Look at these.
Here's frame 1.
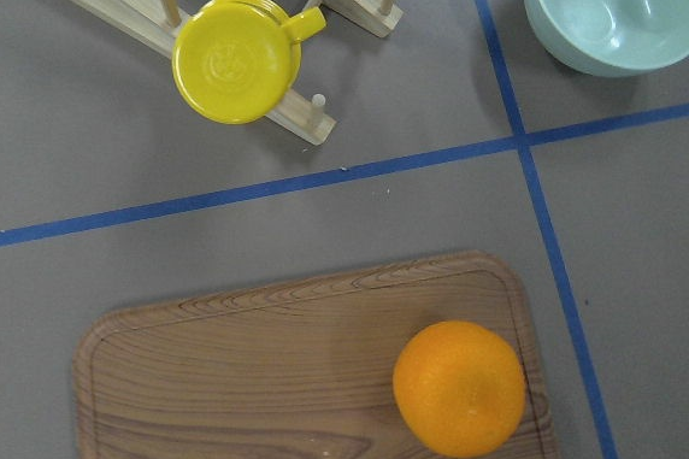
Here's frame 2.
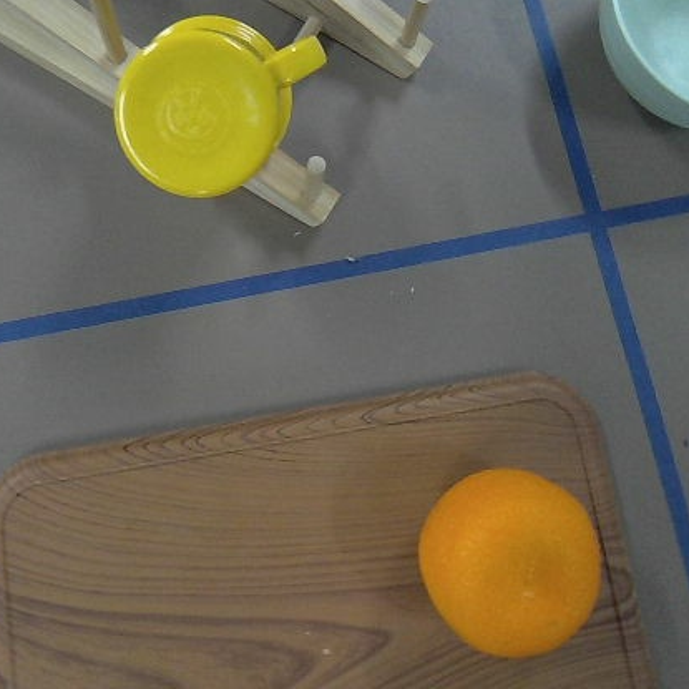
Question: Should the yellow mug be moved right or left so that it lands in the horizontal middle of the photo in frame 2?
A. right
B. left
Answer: A

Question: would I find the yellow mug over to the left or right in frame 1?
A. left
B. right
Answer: A

